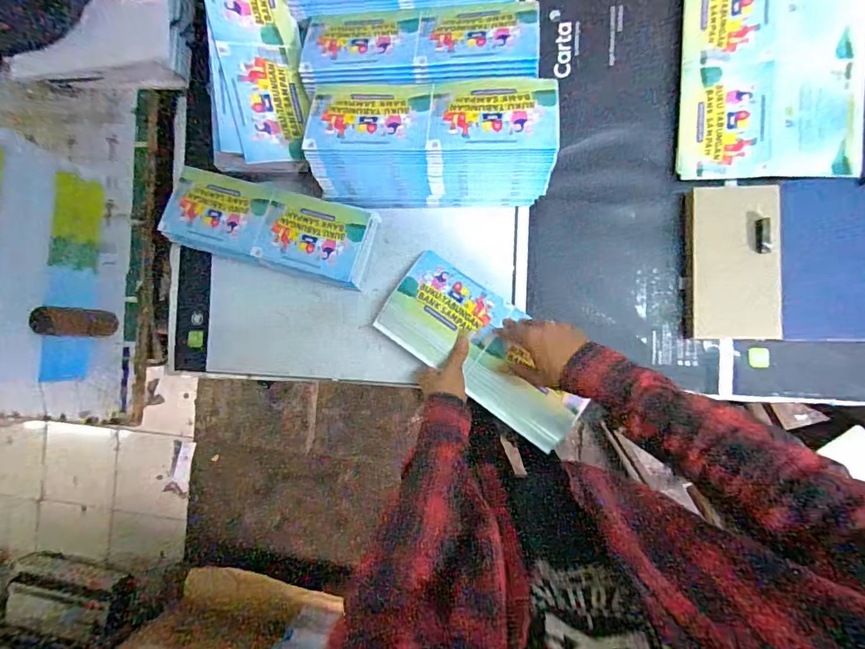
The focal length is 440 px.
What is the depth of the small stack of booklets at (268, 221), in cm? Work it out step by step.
Opposite edges: (167, 201), (369, 251)
Real size ≈ 31.6 cm
Size in pixels = √((369 − 167)² + (251 − 201)²) = 208 px
Distance = focal length × real size / size in pixels = 440 × 31.6 / 208 = 66.8 cm
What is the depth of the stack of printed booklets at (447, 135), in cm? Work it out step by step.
Opposite edges: (303, 142), (560, 142)
Real size ≈ 34.5 cm
Size in pixels = 560 − 303 = 257 px
Distance = focal length × real size / size in pixels = 440 × 34.5 / 257 = 59.1 cm
